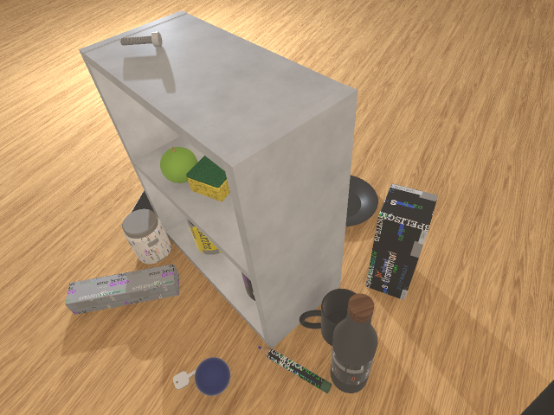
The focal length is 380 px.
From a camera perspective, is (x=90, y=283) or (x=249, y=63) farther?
(x=90, y=283)

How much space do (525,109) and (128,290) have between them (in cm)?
110.5

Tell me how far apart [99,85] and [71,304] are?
0.401 meters

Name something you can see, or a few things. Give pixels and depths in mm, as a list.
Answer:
- box [399, 239]: 594 mm
- ball [212, 376]: 584 mm
- key [182, 379]: 634 mm
- bolt [144, 40]: 529 mm

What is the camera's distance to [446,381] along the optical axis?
60.5cm

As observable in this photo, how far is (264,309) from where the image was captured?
55.9cm

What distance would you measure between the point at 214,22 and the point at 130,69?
1.281m

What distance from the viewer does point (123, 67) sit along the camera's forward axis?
50.2 centimetres

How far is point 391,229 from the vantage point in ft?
1.920

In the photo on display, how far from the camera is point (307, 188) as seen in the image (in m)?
0.462

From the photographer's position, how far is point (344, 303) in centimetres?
66.8

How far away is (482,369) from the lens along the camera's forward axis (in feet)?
2.012

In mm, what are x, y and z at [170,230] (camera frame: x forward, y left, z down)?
(839, 233, 50)

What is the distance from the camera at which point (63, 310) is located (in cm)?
74.2

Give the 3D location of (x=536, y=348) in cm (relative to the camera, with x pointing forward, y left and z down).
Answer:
(62.9, -42.4, 23.1)

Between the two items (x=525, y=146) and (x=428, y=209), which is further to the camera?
(x=525, y=146)

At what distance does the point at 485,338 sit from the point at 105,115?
1.160 metres
